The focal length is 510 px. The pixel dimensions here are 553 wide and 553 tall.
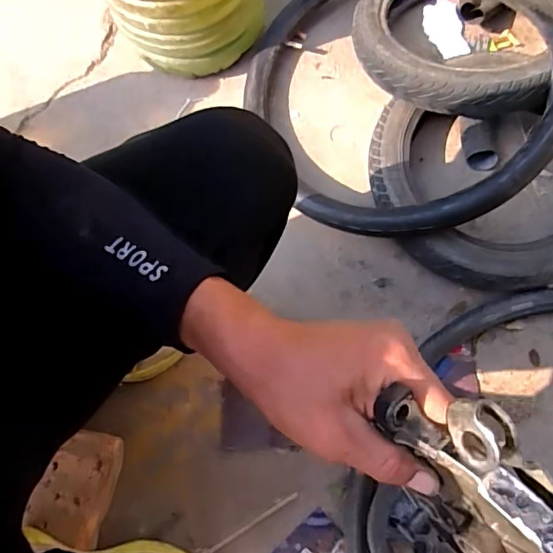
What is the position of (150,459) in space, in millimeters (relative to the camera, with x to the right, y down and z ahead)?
(-160, 235, 690)

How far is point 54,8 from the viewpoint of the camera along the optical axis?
0.912m

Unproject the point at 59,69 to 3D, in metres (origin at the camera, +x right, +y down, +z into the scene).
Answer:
(-0.352, -0.340, 0.862)

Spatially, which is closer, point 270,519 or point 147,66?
point 270,519

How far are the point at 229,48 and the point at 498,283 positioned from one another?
525 mm

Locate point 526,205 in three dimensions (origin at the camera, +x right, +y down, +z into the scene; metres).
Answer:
(0.367, -0.104, 0.717)

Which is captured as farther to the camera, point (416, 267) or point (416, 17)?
point (416, 17)

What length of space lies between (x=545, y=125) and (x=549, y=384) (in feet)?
1.083

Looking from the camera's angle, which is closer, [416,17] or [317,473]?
[317,473]

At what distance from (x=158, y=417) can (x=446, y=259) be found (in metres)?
0.430

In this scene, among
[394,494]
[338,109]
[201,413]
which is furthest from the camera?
[338,109]

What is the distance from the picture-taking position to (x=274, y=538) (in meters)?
0.651

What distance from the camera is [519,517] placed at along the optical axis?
0.660 ft

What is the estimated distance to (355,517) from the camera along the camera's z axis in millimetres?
639

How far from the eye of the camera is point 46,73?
86.4 cm

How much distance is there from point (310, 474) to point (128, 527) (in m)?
0.233

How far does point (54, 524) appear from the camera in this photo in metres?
0.638

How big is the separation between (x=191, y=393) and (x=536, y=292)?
1.569 ft

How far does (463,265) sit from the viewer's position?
0.641 meters

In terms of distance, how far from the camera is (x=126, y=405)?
2.310ft

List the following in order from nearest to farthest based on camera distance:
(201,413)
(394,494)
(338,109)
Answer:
(394,494)
(201,413)
(338,109)

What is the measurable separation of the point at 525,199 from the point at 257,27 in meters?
0.489

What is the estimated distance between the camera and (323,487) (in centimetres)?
65.5
